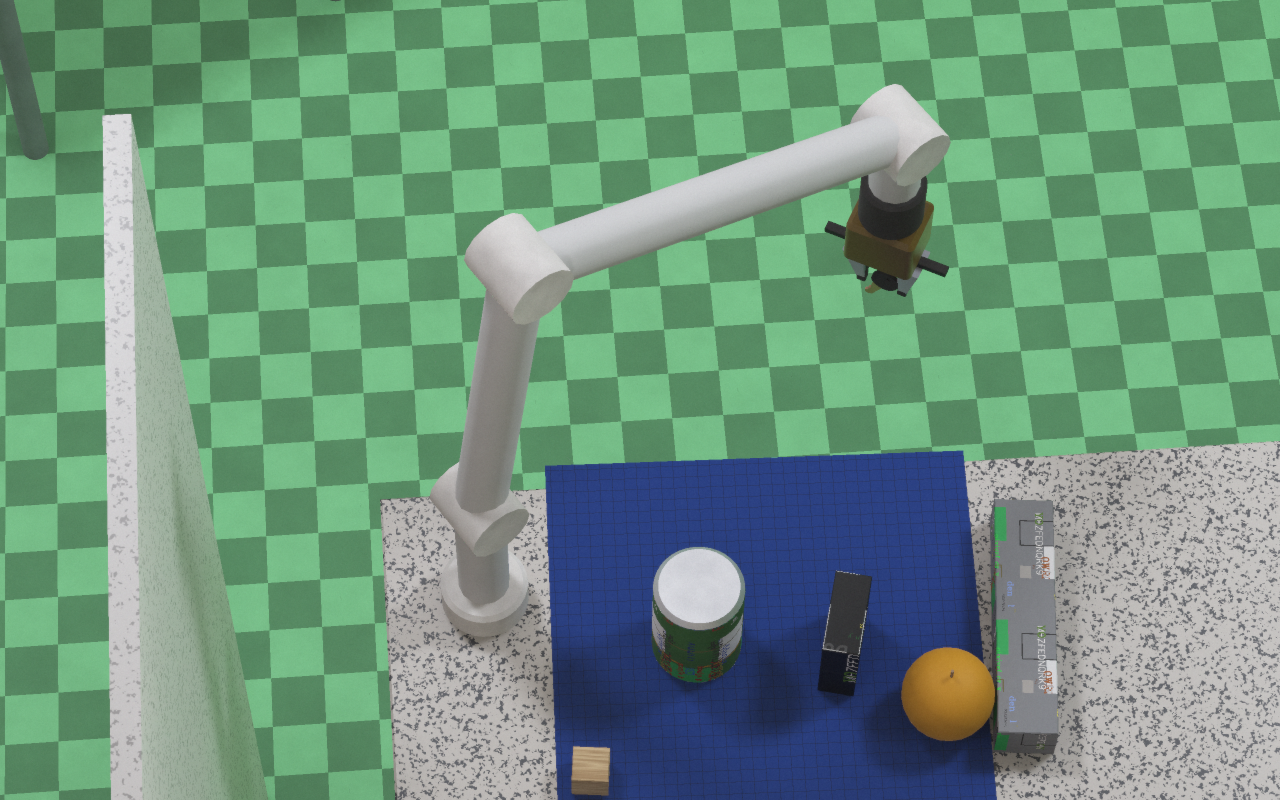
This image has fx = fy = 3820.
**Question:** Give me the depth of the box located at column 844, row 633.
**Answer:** 307 cm

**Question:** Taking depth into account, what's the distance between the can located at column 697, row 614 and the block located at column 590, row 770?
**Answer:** 15 cm

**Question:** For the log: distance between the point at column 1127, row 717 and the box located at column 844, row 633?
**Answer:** 25 cm

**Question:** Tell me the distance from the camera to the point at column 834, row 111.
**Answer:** 417 cm

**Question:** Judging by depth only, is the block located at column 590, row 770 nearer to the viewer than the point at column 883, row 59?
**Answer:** Yep

